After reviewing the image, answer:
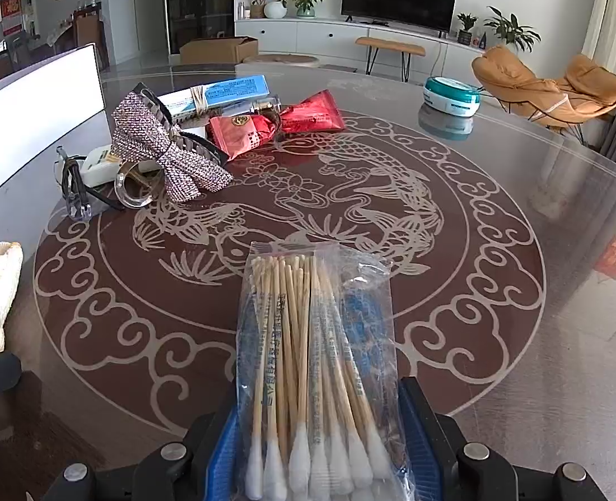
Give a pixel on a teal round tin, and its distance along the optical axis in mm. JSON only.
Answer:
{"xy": [452, 97], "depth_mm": 359}

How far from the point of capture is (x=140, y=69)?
23.10 inches

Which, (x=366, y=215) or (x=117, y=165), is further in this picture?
(x=117, y=165)

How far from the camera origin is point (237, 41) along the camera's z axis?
2434 millimetres

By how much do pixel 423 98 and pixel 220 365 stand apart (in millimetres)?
425

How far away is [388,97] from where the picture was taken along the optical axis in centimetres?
40.2

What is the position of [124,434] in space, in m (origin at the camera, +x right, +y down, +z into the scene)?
(-0.074, 0.069, 0.107)

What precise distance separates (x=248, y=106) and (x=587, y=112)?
1904 mm

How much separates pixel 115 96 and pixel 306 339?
530mm

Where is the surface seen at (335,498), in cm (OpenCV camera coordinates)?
(0.7, 6.4, 7.3)

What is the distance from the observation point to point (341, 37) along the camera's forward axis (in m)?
2.374

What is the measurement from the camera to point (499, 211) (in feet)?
0.740

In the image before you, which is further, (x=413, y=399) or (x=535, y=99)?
(x=535, y=99)

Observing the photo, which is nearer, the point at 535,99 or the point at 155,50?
the point at 535,99

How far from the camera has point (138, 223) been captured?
202 mm

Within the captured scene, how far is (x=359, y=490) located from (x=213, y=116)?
0.948ft

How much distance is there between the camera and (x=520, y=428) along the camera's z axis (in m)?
0.111

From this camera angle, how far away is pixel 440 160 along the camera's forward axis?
0.904ft
